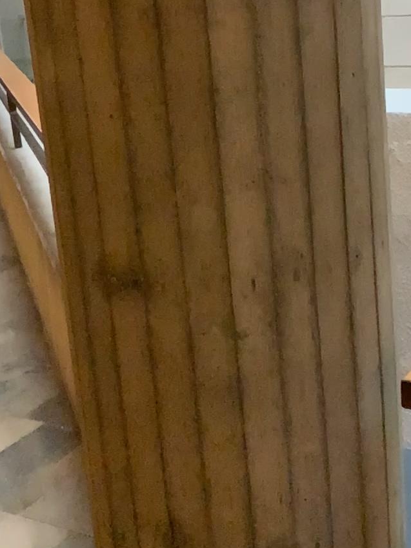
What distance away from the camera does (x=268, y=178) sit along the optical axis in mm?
1412

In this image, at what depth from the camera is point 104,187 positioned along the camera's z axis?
1.45 m

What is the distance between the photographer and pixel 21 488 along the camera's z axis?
318 cm

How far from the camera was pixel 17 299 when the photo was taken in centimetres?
468

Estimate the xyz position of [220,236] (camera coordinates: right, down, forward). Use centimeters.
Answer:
(2, -5, 142)

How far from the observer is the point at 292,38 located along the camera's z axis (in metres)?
1.36

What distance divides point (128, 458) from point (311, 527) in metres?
0.29

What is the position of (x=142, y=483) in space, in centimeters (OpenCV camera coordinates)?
(-9, 31, 161)

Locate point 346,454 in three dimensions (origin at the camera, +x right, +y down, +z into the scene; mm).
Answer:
(214, 272, 1592)

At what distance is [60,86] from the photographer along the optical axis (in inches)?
57.0

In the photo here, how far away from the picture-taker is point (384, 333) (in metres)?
1.56

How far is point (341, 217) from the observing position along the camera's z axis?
4.86 ft

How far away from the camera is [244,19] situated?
1332 mm
